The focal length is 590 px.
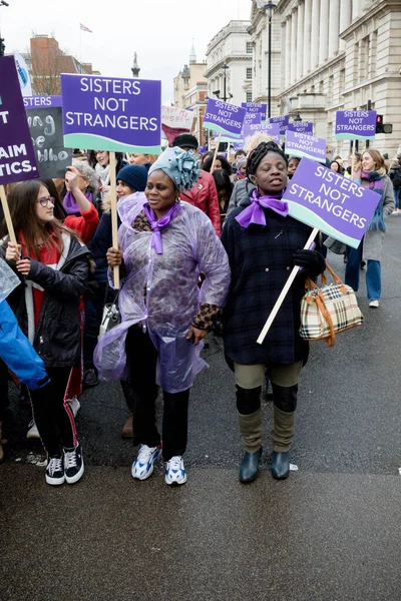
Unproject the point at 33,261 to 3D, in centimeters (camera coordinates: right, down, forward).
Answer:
(-92, -21, 326)

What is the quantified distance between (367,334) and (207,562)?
4.29 meters

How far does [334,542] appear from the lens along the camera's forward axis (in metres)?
2.97

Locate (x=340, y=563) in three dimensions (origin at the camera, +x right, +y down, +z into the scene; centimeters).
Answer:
(66, 125, 282)

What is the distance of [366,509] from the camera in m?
3.25

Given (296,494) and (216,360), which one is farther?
(216,360)

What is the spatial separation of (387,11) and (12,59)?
35169mm

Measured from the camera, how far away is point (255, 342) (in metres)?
3.39

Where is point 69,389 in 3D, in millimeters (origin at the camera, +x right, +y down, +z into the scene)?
(-820, 556, 3723)

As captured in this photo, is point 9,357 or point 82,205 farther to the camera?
point 82,205

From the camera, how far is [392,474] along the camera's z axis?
11.8ft

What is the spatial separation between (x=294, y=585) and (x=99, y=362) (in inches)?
62.0

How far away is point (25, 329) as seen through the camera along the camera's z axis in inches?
138

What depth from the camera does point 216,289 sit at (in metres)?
3.30

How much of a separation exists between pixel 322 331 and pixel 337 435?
1167mm

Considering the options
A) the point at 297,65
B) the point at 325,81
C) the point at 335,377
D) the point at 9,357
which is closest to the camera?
the point at 9,357

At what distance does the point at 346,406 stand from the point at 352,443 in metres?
0.66

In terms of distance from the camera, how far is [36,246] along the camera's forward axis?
11.4ft

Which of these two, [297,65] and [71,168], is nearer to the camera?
[71,168]

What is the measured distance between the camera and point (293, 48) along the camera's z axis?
66.2m

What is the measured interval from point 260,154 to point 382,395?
8.16 ft

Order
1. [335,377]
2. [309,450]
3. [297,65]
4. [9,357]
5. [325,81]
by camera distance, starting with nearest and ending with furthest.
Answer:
[9,357], [309,450], [335,377], [325,81], [297,65]

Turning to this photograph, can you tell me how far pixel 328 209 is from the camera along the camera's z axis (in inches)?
133
